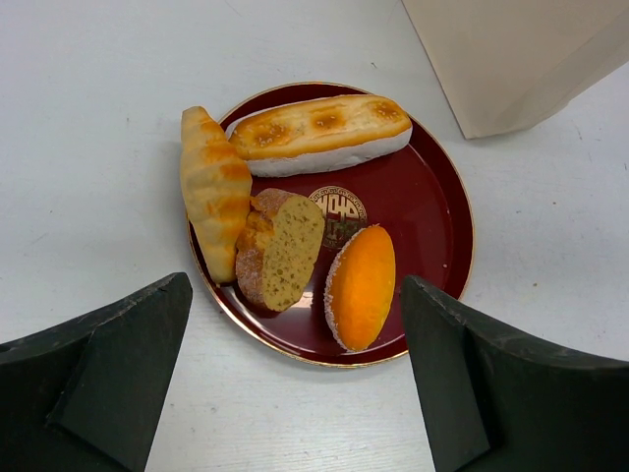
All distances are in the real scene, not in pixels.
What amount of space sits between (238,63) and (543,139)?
1.370ft

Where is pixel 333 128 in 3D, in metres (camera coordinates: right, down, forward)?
(0.027, -0.112, 0.388)

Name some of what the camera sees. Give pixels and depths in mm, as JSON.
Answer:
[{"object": "croissant", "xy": [214, 187], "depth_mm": 308}, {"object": "cut slice", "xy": [286, 250], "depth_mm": 345}, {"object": "long roll", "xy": [320, 129], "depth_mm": 385}]

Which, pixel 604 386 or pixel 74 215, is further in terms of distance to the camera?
pixel 74 215

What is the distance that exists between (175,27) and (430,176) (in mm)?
340

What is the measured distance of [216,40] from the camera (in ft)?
1.452

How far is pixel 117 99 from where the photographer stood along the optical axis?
39.2 cm

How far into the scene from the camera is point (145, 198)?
14.55 inches

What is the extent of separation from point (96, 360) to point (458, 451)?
87 millimetres

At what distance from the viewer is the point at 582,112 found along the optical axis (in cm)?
56.2

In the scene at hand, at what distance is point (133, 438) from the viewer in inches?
4.02

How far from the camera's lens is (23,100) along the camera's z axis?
1.209 ft

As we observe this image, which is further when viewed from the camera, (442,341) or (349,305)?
(349,305)

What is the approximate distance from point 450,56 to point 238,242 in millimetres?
368

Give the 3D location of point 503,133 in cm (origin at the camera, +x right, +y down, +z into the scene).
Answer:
(25.0, -13.5, 48.6)

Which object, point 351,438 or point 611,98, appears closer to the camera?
point 351,438

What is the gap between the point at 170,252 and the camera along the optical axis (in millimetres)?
361

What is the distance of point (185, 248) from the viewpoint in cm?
36.5
